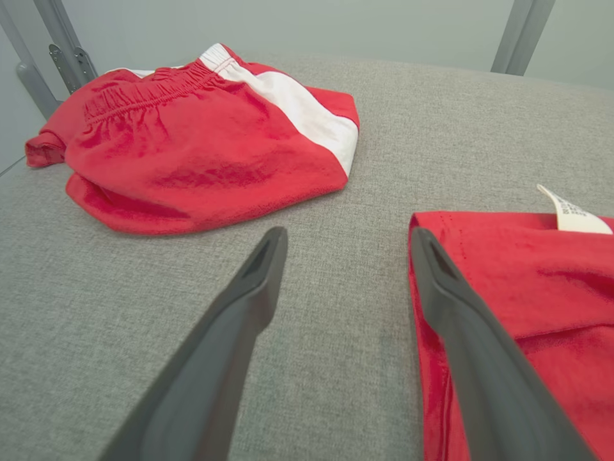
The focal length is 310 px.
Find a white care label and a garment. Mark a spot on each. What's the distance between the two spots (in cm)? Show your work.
White care label: at (577, 221), depth ≈ 14.3 cm
Garment: at (204, 143), depth ≈ 16.9 cm
Gap in the image plane ≈ 18.9 cm
Depth gap = 16.9 - 14.3 = 2.6 cm
Distance = √(gap in the image plane² + depth gap²) = √(18.9² + 2.6²) = 19.1 cm
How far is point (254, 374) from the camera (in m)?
0.133
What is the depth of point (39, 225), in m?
0.182
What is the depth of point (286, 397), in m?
0.128
